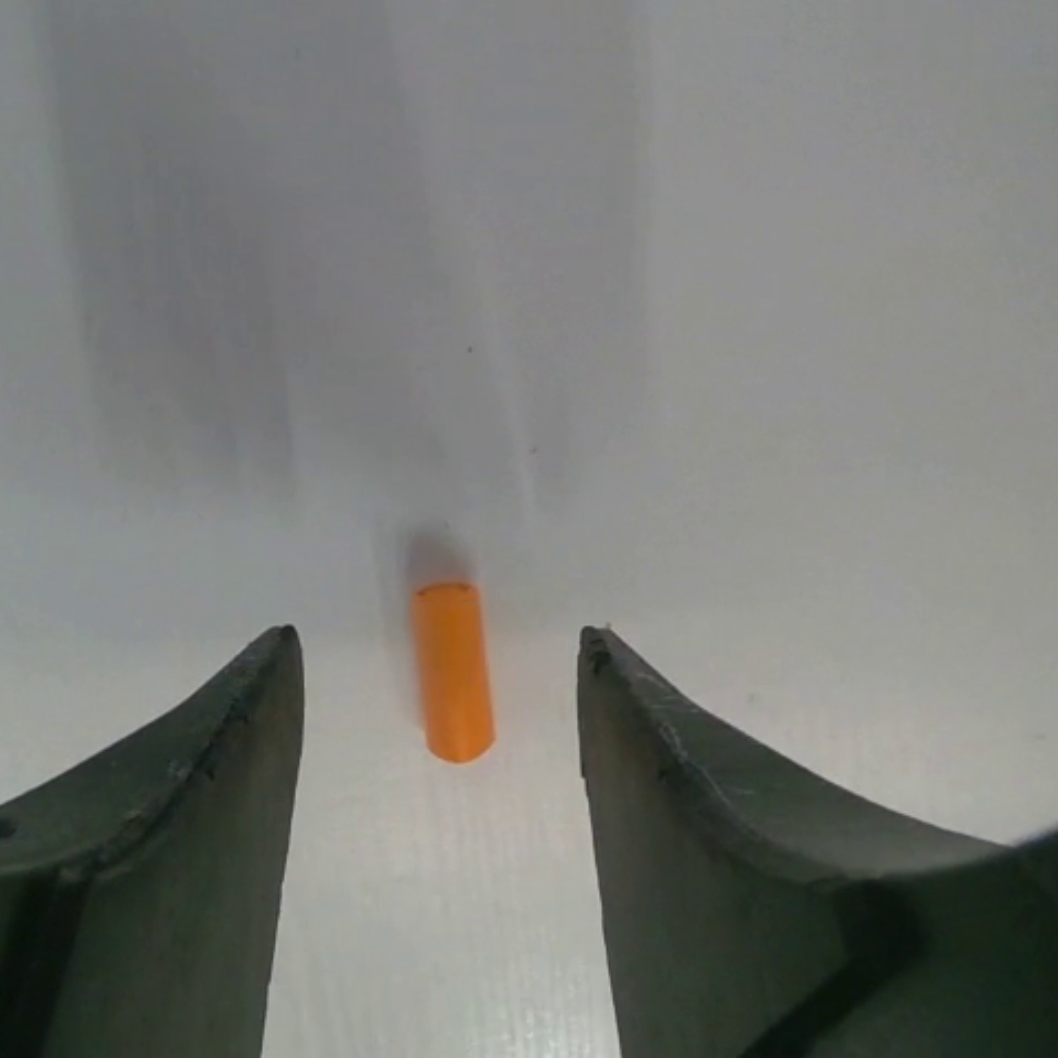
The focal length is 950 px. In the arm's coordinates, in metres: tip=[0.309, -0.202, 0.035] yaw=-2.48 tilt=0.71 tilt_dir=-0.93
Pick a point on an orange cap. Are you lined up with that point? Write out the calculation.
Orange cap: at (448, 622)
Where the gripper would land if lowered vertically: (439, 613)
Offset right in the picture ~ 0.002 m
Offset up in the picture ~ -0.002 m
Picture right, in the arm's axes = (cos(yaw), sin(yaw)) = (cos(-2.48), sin(-2.48)) = (-0.789, -0.614)
Picture up, in the arm's axes = (-sin(yaw), cos(yaw)) = (0.614, -0.789)
Move = offset right * picture right + offset up * picture up = 0.002 * (-0.789, -0.614) + (-0.002) * (0.614, -0.789) = (-0.003, 0.000) m
Target = tip + move = (0.309, -0.202) + (-0.003, 0.000) = (0.306, -0.202) m
Length of the move = sqrt((-0.003)**2 + 0.000**2) = 0.003 m
Lined up (within 0.02 m)? 0.003 < 0.02, so yes
